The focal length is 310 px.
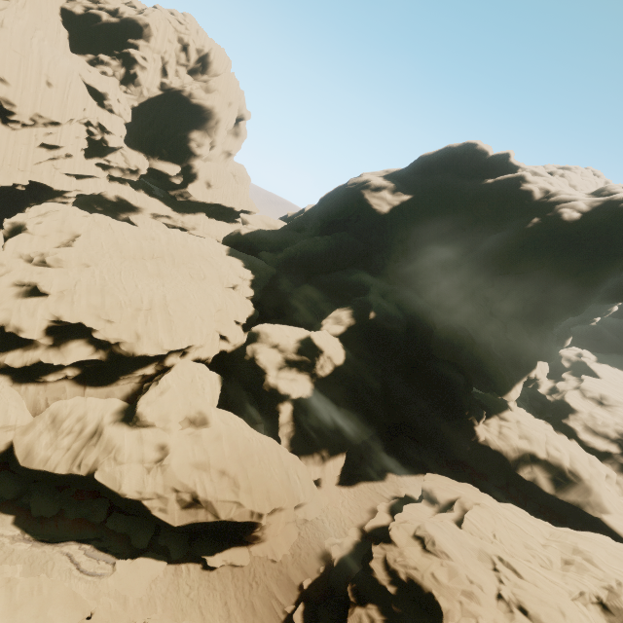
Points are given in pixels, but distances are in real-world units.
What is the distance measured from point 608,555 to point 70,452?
115 feet

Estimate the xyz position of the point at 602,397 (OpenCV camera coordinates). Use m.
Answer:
(36.06, 10.69, 38.66)

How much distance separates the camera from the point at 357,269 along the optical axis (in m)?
43.9

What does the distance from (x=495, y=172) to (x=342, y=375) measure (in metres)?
39.5

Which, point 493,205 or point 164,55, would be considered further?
point 164,55

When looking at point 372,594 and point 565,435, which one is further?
point 565,435

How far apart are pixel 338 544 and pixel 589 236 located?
38.3 m

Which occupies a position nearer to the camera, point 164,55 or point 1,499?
point 1,499

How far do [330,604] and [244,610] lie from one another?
5.02 m

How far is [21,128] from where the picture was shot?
4731 cm

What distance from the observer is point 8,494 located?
20.5 meters

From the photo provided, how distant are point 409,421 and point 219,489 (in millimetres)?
18931

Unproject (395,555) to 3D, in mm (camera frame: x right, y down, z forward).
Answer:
(5115, 14812, 18922)

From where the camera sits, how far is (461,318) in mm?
37062

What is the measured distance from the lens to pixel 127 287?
1127 inches

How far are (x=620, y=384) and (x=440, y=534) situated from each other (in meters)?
39.3

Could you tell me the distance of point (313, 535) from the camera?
2275cm

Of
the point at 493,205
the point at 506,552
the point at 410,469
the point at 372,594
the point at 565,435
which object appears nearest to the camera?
the point at 372,594

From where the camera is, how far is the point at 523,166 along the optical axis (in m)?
44.2

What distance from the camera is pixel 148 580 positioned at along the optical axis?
18328 millimetres

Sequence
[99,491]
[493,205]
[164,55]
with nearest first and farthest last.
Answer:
1. [99,491]
2. [493,205]
3. [164,55]

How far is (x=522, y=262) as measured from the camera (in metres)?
35.2

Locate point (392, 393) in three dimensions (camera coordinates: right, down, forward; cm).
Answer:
(822, 831, 3148)
